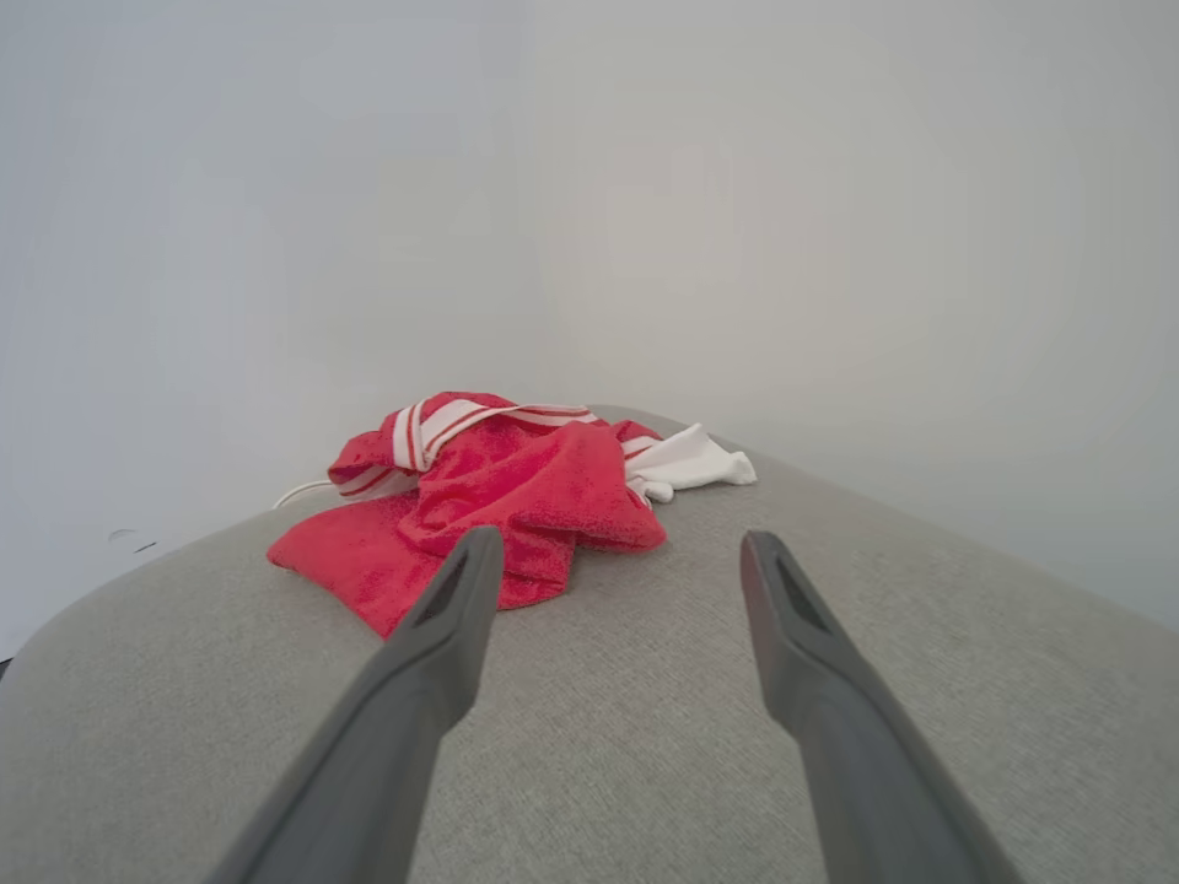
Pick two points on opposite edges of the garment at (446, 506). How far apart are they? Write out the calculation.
True size ≈ 29.3 cm
Edges: (274, 544), (720, 448)
Apparent size = sqrt((720 - 274)^2 + (544 - 448)^2) = 456 px
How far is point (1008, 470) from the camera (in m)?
0.497
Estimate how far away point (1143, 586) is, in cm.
45.2
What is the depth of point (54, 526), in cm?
88.2
